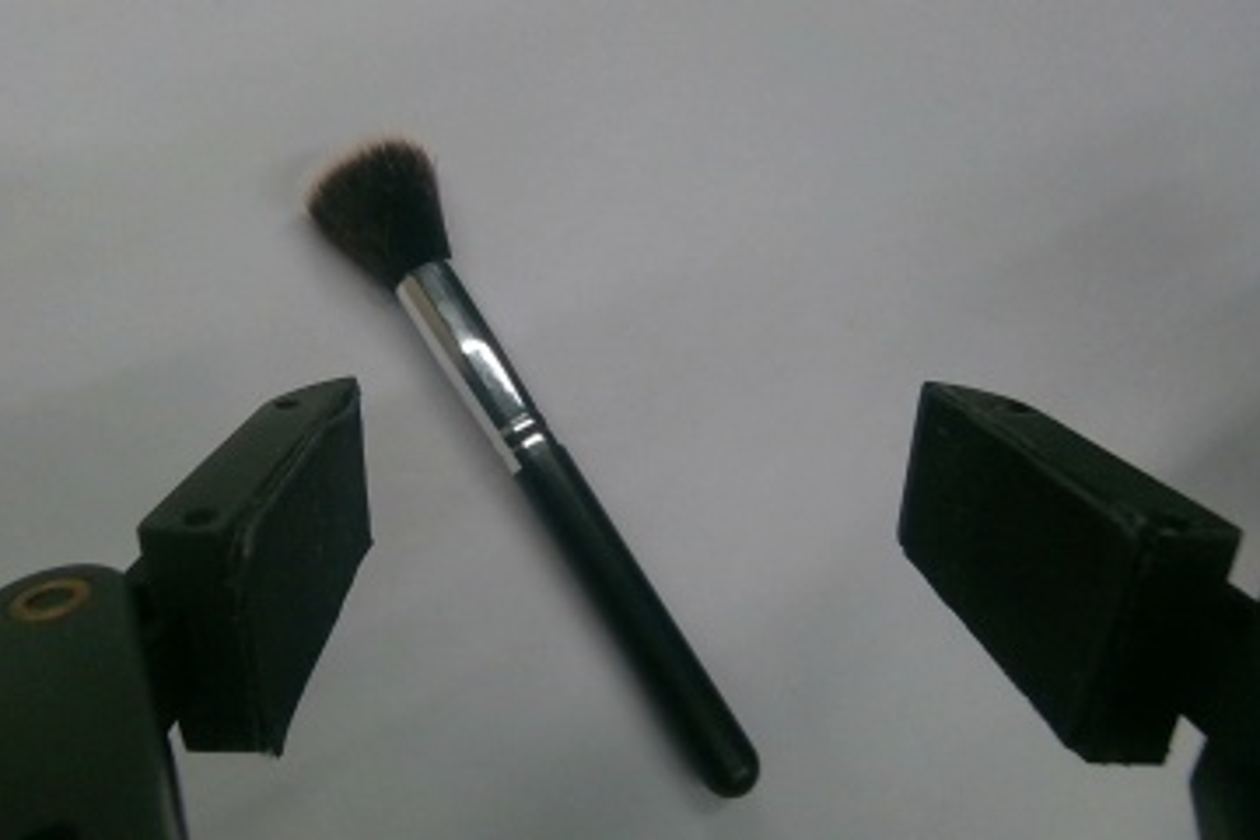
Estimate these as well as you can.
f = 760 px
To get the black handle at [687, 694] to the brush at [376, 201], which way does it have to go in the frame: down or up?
Up.
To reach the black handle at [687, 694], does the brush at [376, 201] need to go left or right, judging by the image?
Right.
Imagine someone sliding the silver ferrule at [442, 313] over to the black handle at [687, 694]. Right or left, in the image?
Right.
